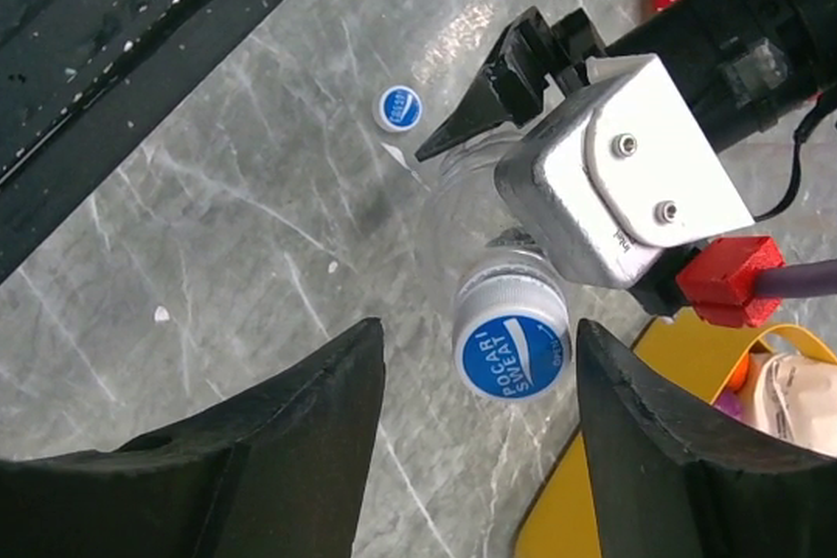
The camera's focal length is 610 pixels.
A robot ignoring depth compares the image sizes of the blue-topped white cap seen at (399, 106) and the bottle cap seen at (510, 316). Would it underestimate or overestimate the true size of the bottle cap seen at (510, 316) relative to the blue-topped white cap seen at (399, 106)?
(A) overestimate
(B) underestimate
A

If the camera fired its flash, would the blue-topped white cap seen at (399, 106) catch more of that light than the bottle cap seen at (510, 316)?
(A) no
(B) yes
A

Suppose the image is mirrored top-to-bottom; is the blue-topped white cap seen at (399, 106) then positioned higher in it than the bottle cap seen at (510, 316)?
(A) yes
(B) no
B

Turn the image upside down: which of the bottle cap seen at (510, 316) or the blue-topped white cap seen at (399, 106) would now appear higher?
(A) the blue-topped white cap
(B) the bottle cap
B

